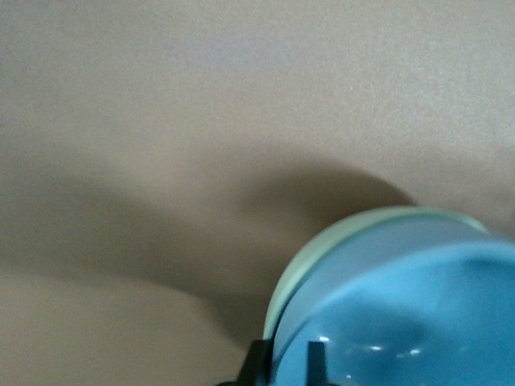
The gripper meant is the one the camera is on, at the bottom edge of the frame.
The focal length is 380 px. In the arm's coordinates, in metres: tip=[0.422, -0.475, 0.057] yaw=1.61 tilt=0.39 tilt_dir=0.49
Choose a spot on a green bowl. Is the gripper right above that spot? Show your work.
Green bowl: at (313, 259)
Where the gripper would land: (288, 377)
Error right in the image ≈ 0.017 m
Error up in the image ≈ 0.046 m
Image right, in the arm's axes = (cos(yaw), sin(yaw)) = (cos(1.61), sin(1.61)) = (-0.039, 0.999)
Image up, in the arm's axes = (-sin(yaw), cos(yaw)) = (-0.999, -0.039)
Move = error right * image right + error up * image up = 0.017 * (-0.039, 0.999) + 0.046 * (-0.999, -0.039) = (-0.047, 0.015) m
New position = tip + move = (0.422, -0.475) + (-0.047, 0.015) = (0.375, -0.460) m
Distance to move = sqrt((-0.047)^2 + 0.015^2) = 0.049 m
Lined up (within 0.02 m)? 0.049 >= 0.02, so no
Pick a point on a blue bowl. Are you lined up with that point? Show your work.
Blue bowl: at (434, 328)
Where the gripper would land: (288, 377)
Error right in the image ≈ 0.081 m
Error up in the image ≈ -0.004 m
Image right, in the arm's axes = (cos(yaw), sin(yaw)) = (cos(1.61), sin(1.61)) = (-0.039, 0.999)
Image up, in the arm's axes = (-sin(yaw), cos(yaw)) = (-0.999, -0.039)
Move = error right * image right + error up * image up = 0.081 * (-0.039, 0.999) + (-0.004) * (-0.999, -0.039) = (0.001, 0.081) m
New position = tip + move = (0.422, -0.475) + (0.001, 0.081) = (0.423, -0.394) m
Distance to move = sqrt(0.001^2 + 0.081^2) = 0.081 m
Lined up (within 0.02 m)? 0.081 >= 0.02, so no
